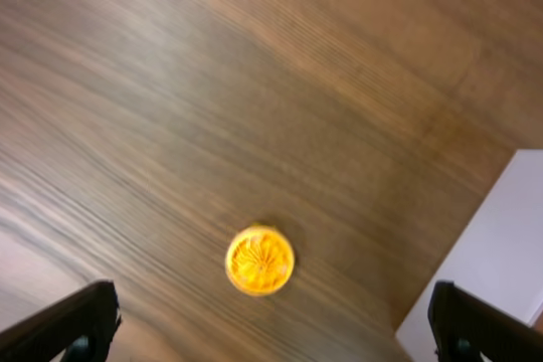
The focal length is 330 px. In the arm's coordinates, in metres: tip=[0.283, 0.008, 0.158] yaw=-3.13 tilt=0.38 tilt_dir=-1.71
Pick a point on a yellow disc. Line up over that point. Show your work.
Yellow disc: pixel (259, 257)
Going straight down, the gripper lands at: (262, 205)
Error right in the picture: about -0.001 m
Error up in the picture: about -0.036 m
Picture right, in the arm's axes = (cos(yaw), sin(yaw)) = (cos(-3.13), sin(-3.13)) = (-1.000, -0.012)
Picture up, in the arm's axes = (-sin(yaw), cos(yaw)) = (0.012, -1.000)
Move = error right * picture right + error up * picture up = -0.001 * (-1.000, -0.012) + (-0.036) * (0.012, -1.000) = (0.001, 0.036) m
New position = tip + move = (0.283, 0.008) + (0.001, 0.036) = (0.284, 0.044) m
Length of the move = sqrt(0.001^2 + 0.036^2) = 0.036 m
Lined up already (within 0.02 m)? 0.036 >= 0.02, so no
